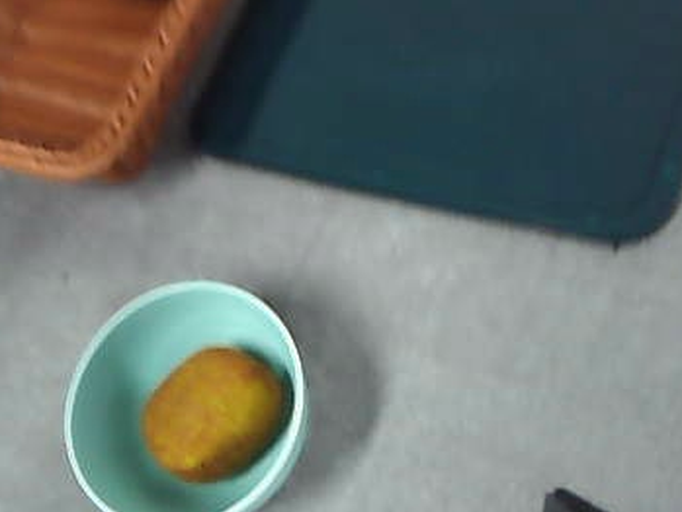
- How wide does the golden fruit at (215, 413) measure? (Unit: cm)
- 7.2 cm
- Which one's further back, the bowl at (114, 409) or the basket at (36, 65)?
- the basket
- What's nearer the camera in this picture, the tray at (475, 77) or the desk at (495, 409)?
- the desk
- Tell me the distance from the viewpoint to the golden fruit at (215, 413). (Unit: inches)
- 16.2 in
